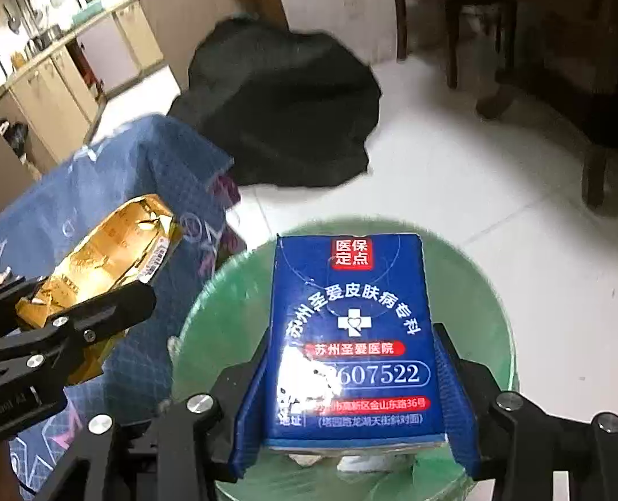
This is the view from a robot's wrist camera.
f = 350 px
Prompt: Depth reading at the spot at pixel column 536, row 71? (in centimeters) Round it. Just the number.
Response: 84

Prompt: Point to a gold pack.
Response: column 107, row 251

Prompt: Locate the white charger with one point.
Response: no white charger in view

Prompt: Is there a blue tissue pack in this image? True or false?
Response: true

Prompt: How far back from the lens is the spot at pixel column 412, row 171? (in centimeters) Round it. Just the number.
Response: 99

